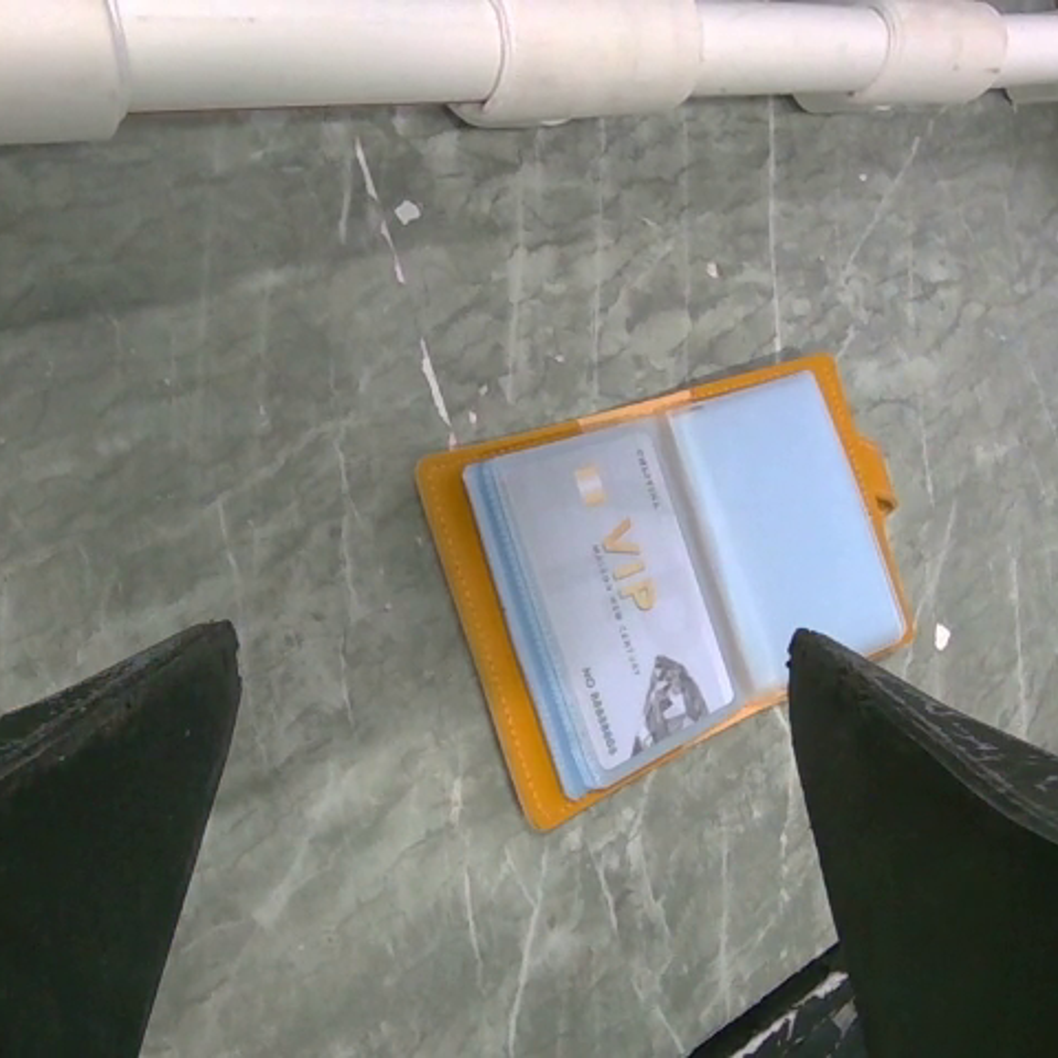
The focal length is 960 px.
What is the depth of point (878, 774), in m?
0.108
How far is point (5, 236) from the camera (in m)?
0.214
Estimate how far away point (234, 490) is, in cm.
23.2
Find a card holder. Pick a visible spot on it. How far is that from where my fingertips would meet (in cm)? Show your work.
Where the fingertips would meet: pixel (509, 646), depth ~ 14.9 cm
Card holder: pixel (664, 530), depth ~ 28.3 cm
Ahead = object depth - fingertip depth = 28.3 - 14.9 = 13.4 cm
Right of the fingertips ~ 4.0 cm
Down from the fingertips ~ -1.9 cm
Distance = sqrt(ahead**2 + right**2 + down**2) = sqrt(13.4**2 + 4.0**2 + (-1.9)**2) = 14.1 cm
